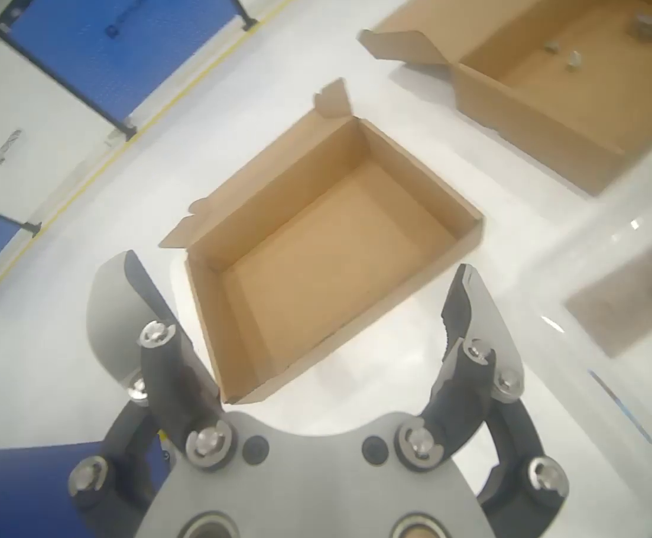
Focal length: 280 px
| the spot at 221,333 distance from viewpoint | 0.355 meters. |
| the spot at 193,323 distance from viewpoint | 0.439 meters. |
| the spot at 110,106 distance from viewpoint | 2.361 meters. |
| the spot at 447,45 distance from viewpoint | 0.365 meters. |
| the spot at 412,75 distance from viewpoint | 0.444 meters. |
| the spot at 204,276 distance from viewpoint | 0.410 meters. |
